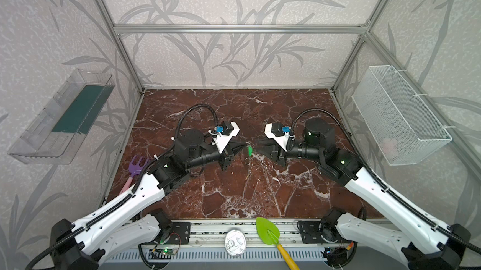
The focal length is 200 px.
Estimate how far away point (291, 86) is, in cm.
127.3
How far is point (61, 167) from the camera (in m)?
0.697
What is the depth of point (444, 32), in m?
0.653
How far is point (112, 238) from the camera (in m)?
0.507
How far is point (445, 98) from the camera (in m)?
0.647
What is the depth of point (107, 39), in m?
0.950
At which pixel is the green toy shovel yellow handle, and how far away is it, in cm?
(267, 230), 74.4 cm
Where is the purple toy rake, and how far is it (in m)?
(134, 170), 0.900 m
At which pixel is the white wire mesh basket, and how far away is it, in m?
(411, 133), 0.618 m
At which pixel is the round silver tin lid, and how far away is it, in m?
(235, 241), 0.693 m
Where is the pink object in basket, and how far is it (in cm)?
(390, 144), 75.1 cm
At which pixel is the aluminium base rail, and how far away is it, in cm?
(186, 236), 74.4 cm
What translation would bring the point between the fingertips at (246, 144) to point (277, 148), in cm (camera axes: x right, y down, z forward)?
8.6, 0.0, -6.6
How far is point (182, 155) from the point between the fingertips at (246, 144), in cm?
22.5
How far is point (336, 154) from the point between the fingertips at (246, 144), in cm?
25.6
